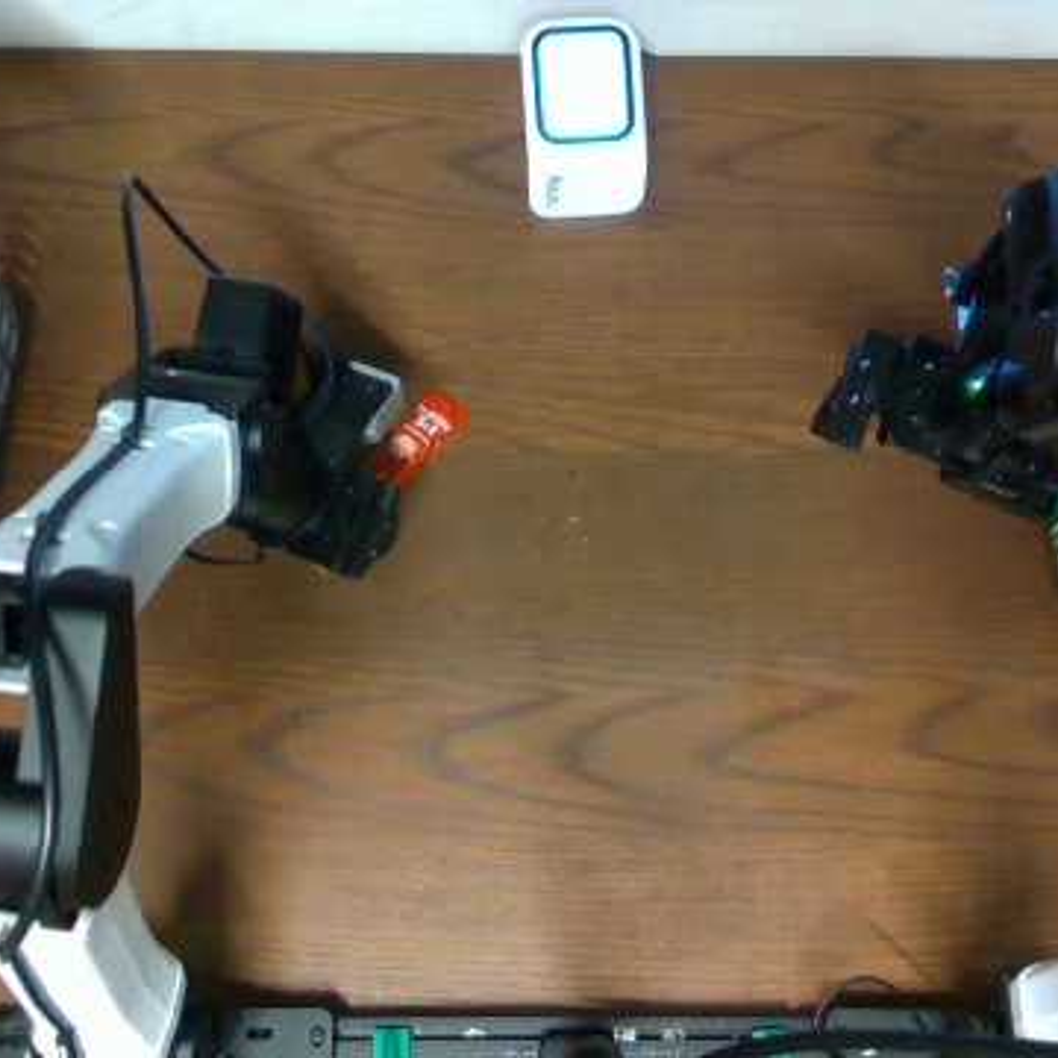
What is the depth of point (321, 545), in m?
0.830
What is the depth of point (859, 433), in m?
0.754
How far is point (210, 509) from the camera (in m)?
0.642
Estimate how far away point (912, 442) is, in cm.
73.1
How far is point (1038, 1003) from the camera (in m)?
0.663
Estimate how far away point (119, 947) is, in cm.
60.4
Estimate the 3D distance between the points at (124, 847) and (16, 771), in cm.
6.8
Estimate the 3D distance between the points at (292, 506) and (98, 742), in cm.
33.2
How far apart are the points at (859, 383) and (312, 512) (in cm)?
33.1
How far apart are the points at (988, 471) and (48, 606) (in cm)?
50.7
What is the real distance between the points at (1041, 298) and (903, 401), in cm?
9.9
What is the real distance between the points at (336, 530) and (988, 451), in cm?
38.2
